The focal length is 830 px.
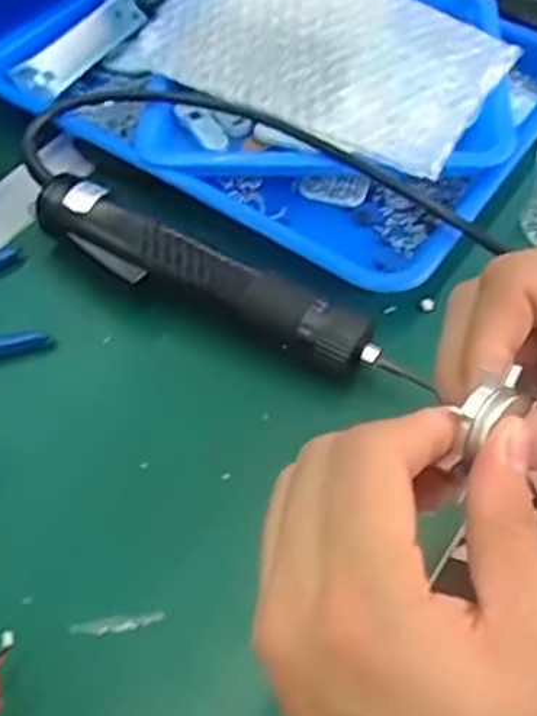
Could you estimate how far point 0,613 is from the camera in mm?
364

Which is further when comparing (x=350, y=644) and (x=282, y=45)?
(x=282, y=45)

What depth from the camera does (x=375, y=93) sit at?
0.472 metres

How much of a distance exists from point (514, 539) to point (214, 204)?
0.952ft

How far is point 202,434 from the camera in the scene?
0.408 meters

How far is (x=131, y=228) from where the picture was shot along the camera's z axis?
440 mm

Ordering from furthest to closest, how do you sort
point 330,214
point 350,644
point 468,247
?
1. point 330,214
2. point 468,247
3. point 350,644

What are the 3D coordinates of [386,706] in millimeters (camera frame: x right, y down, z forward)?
(29, 84, 203)

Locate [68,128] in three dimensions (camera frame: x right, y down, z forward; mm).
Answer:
(-123, -141, 504)

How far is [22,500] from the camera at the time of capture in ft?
1.334

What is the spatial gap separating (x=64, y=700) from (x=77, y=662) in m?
0.015

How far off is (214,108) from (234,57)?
0.035m

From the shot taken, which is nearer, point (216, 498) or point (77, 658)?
point (77, 658)

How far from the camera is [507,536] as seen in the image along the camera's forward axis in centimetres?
23.2

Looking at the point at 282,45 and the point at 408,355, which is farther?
the point at 282,45

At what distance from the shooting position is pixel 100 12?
0.596 meters

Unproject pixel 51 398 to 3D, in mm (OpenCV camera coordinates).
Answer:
(-113, 21, 432)

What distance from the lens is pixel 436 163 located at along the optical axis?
0.451 metres

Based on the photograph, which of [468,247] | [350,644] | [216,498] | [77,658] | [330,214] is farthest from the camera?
[330,214]

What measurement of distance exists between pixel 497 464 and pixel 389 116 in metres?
0.285

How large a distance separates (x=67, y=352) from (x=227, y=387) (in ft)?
0.296

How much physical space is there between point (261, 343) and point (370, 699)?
0.784 ft

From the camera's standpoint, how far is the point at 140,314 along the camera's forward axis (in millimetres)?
440
